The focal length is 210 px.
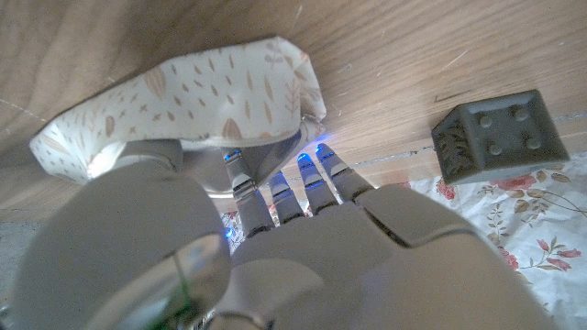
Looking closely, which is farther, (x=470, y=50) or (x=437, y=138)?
(x=437, y=138)

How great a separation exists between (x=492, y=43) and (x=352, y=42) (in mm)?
77

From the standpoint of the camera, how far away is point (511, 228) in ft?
1.257

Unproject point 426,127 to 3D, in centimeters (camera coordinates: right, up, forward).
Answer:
(13.6, 3.8, 20.2)

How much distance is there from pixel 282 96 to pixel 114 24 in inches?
2.74

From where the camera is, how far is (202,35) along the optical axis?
87 millimetres

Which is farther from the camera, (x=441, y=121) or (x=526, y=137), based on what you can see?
(x=441, y=121)

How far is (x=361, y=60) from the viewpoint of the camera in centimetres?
11.0

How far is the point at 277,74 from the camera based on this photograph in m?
0.089

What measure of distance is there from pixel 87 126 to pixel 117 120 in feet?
0.090

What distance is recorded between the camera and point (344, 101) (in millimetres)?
144

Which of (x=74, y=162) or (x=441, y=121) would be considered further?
(x=441, y=121)

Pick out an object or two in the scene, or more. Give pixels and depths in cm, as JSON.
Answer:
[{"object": "small black block", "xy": [496, 137], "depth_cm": 15.5}, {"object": "fabric", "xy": [198, 96], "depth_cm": 9.0}]

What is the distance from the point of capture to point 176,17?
8.0 cm

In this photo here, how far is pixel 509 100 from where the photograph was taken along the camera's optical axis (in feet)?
0.516

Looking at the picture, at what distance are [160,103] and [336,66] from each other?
0.294 ft

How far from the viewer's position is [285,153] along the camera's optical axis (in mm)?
121

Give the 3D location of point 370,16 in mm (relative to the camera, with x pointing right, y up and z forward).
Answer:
(34, 60, 87)
